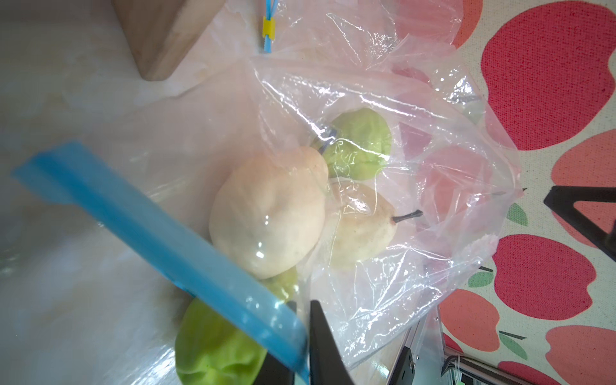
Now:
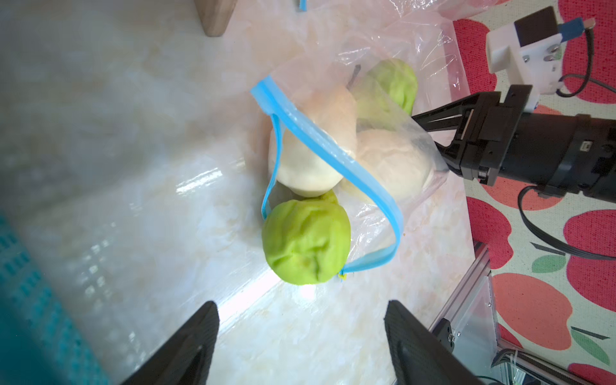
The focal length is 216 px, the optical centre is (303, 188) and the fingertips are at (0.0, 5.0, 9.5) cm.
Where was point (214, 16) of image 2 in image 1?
[160, 55]
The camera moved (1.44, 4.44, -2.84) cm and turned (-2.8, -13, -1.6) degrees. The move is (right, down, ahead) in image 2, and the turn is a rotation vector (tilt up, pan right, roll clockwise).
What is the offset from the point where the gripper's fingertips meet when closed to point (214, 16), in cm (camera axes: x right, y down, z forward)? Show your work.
Match in image 1: (160, 55)
Lens distortion: small, but non-square pixels can throw off triangulation
Depth by eye: about 15.0 cm
Right of the camera: about -6.3 cm
Down from the camera: about -11.3 cm
From the fingertips = (right, down, depth) - fingertips = (-6.3, -11.3, 15.0) - (0.0, 5.0, 9.5) = (-6.3, -16.3, 5.5) cm
If I closed now, would that point be between the fingertips? no
